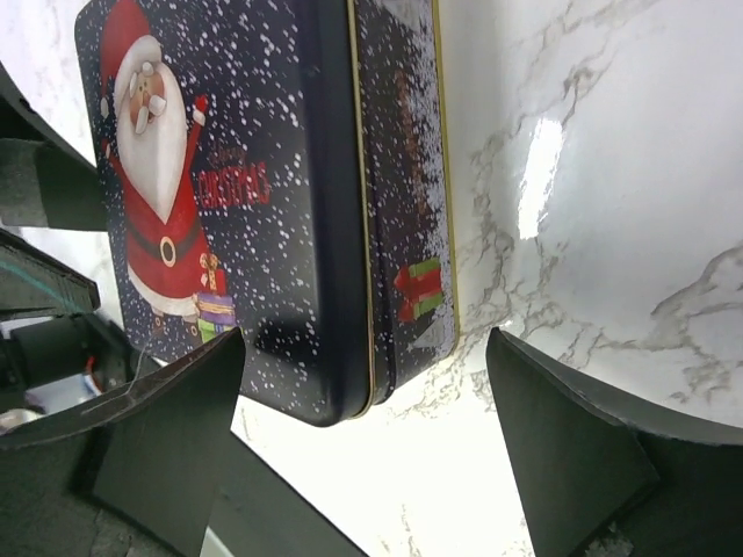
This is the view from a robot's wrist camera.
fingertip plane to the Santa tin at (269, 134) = 4 cm
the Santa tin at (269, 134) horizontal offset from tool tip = left 3 cm
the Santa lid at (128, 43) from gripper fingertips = 15 cm
